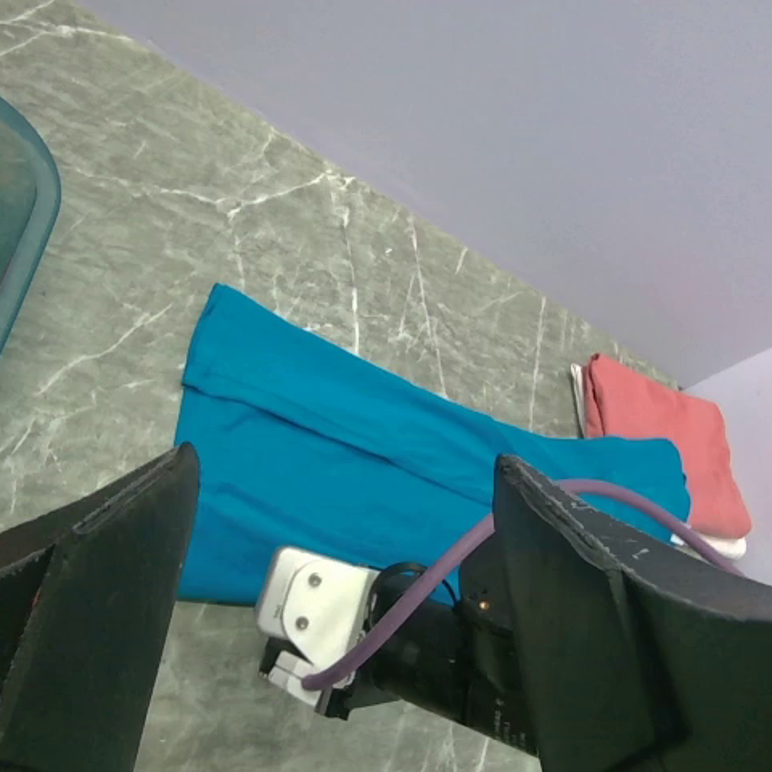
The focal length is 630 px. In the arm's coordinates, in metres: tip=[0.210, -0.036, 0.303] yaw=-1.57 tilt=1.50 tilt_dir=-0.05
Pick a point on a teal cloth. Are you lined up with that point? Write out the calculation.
Teal cloth: pixel (330, 457)
Spot straight below the gripper: (43, 657)
Error right in the picture ≈ 0.174 m
Error up in the picture ≈ 0.180 m
Picture right, in the arm's axes = (cos(yaw), sin(yaw)) = (cos(-1.57), sin(-1.57)) = (0.001, -1.000)
Picture up, in the arm's axes = (-sin(yaw), cos(yaw)) = (1.000, 0.001)
Move = error right · picture right + error up · picture up = 0.174 · (0.001, -1.000) + 0.180 · (1.000, 0.001) = (0.180, -0.174) m
New position = tip + move = (0.210, -0.036) + (0.180, -0.174) = (0.390, -0.210) m
Length of the move = √(0.180² + (-0.174)²) = 0.250 m
Lined up (within 0.02 m)? 0.250 ≥ 0.02, so no
